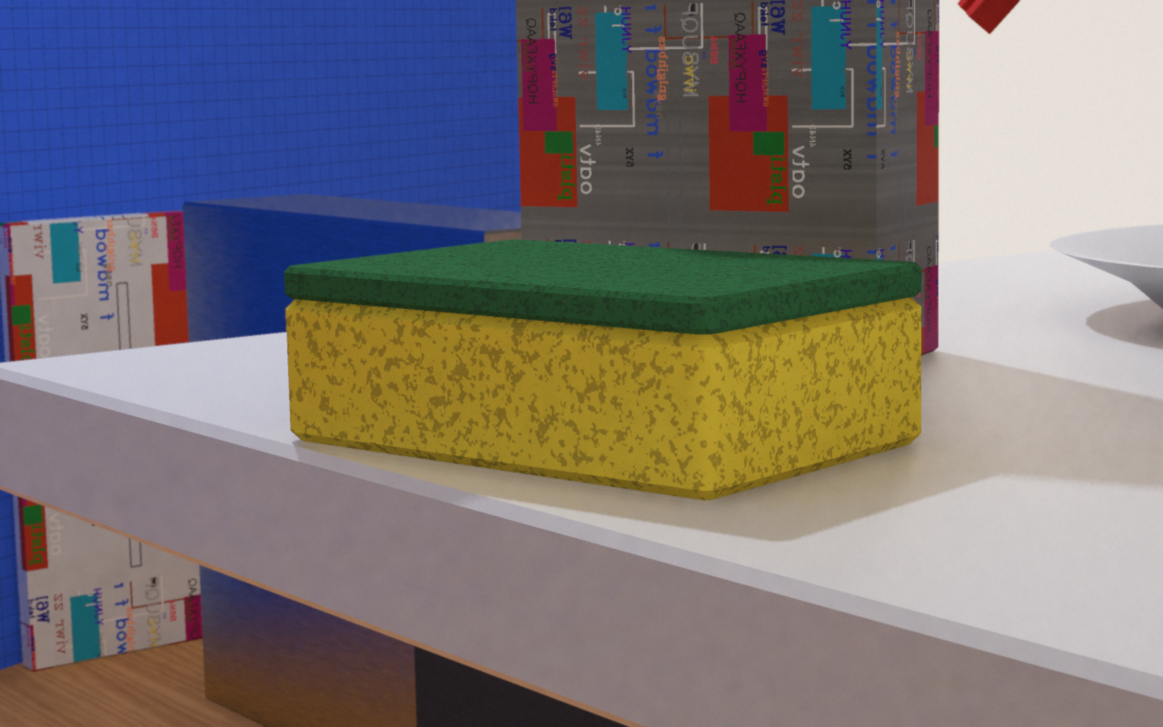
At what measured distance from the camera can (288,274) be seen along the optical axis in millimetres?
410

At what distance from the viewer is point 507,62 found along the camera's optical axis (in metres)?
4.759

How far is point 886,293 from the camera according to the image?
1.268 ft

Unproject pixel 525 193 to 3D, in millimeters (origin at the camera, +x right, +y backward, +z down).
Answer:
(-13, -523, -40)

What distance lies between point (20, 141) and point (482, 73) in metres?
1.350

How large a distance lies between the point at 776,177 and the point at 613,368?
0.141m

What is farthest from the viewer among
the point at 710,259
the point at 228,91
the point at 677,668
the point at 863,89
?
the point at 228,91

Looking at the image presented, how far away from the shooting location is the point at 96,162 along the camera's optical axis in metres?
3.698

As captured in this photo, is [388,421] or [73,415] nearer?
[388,421]

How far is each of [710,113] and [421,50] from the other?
4.043 metres

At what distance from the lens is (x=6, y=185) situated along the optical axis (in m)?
3.526

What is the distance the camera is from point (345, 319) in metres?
0.401

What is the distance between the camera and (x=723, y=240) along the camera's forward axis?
0.499 meters

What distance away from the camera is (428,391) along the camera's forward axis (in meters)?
0.390

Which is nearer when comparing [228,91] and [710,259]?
[710,259]

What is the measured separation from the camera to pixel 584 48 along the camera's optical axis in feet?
1.673

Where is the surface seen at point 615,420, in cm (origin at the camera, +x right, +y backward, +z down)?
(0.6, -36.2, 0.9)

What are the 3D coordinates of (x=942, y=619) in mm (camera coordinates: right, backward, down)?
(46, -280, 32)

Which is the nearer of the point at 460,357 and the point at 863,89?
the point at 460,357

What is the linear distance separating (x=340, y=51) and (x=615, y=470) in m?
3.965

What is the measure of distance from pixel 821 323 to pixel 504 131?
174.23 inches

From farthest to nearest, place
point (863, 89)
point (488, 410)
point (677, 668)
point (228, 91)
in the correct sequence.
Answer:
point (228, 91), point (863, 89), point (488, 410), point (677, 668)

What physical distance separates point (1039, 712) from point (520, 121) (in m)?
0.282
